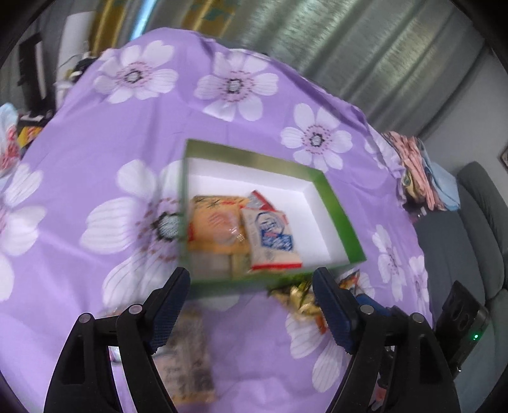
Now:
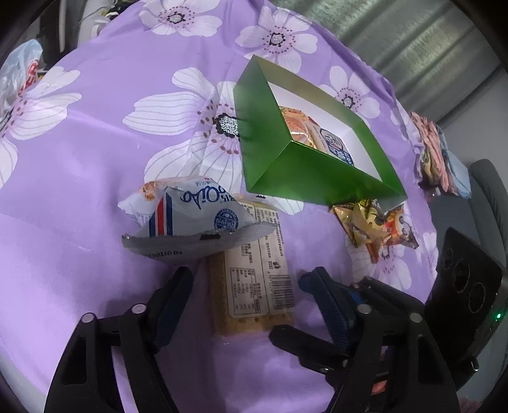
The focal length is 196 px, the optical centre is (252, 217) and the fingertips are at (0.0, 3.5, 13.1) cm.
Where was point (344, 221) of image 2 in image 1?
[284, 304]
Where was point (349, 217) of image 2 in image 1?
[287, 303]
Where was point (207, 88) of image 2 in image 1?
[148, 185]
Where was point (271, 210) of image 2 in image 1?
[197, 318]
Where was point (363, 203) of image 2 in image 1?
[302, 287]
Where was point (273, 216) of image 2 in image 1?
[197, 326]
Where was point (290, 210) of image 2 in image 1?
[223, 306]
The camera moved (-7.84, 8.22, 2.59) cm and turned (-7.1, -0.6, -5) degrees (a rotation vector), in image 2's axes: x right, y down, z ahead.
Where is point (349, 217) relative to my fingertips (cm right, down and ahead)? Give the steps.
Same point in image 1: (287, 303)
Lens distortion: too large to triangulate
Estimated depth ≈ 21.9 cm
Right of the camera ≈ 11.8 cm
Down from the camera ≈ 0.0 cm
From the fingertips = (right, down, depth) - fingertips = (11.8, 0.0, 21.9) - (0.0, 3.5, 13.1) = (11.8, -3.5, 8.8) cm
Is that point where the fingertips would close? no
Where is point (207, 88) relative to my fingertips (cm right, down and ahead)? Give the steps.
Same point in image 1: (148, 185)
Lens distortion: too large to triangulate
Estimated depth ≈ 21.6 cm
Right of the camera ≈ -5.9 cm
Down from the camera ≈ -17.2 cm
From the fingertips = (right, down, depth) - fingertips = (-5.9, -17.2, 21.6) - (0.0, 3.5, 13.1) = (-5.9, -20.7, 8.5) cm
Is that point where the fingertips would close? no
